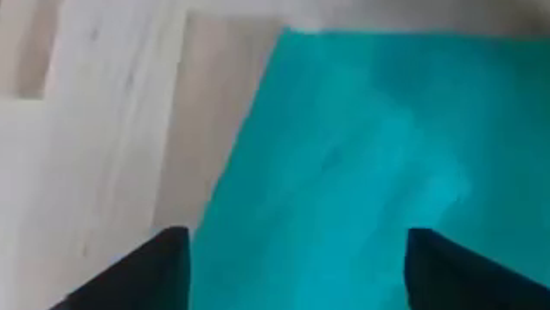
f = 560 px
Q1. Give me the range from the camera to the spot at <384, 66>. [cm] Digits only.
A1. 17.0

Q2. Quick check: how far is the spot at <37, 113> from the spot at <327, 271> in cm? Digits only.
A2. 10.5

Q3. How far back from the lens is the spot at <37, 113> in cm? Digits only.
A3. 17.9

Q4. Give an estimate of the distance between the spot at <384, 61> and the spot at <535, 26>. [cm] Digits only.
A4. 4.5

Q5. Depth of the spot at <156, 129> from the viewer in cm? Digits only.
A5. 17.3

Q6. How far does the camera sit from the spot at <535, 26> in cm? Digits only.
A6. 16.8

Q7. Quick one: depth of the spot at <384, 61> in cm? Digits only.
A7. 17.0

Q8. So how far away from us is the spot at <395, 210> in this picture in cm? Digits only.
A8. 16.0

